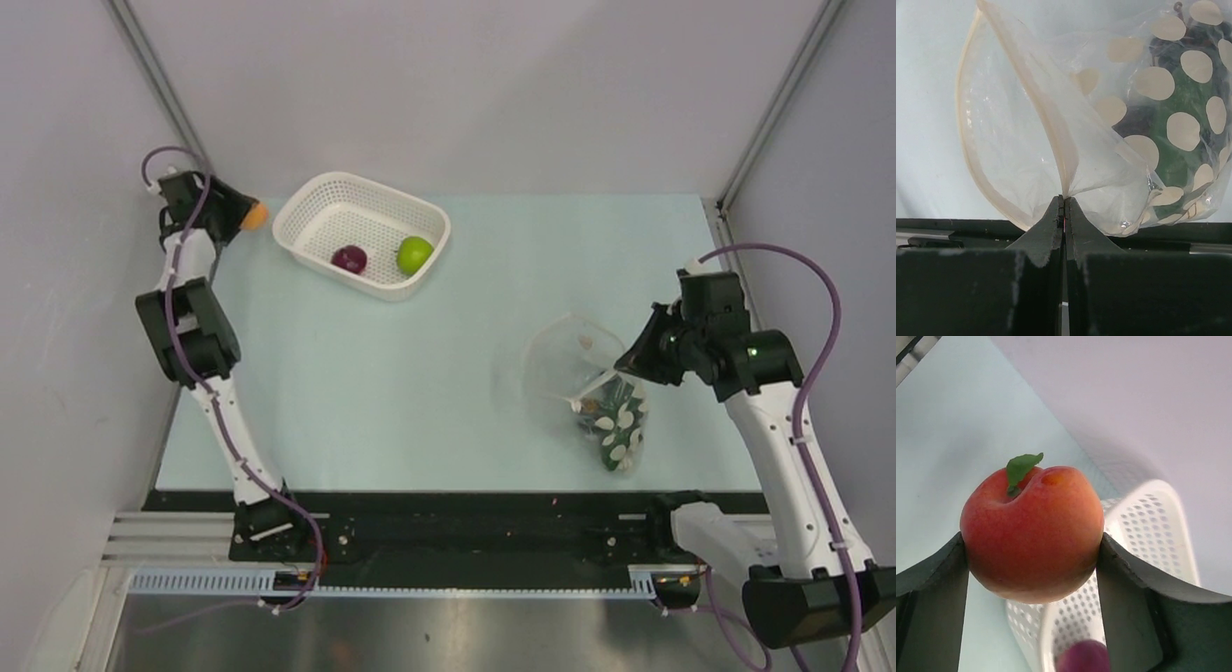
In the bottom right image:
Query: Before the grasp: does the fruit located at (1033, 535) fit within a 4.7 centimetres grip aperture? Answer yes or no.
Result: No
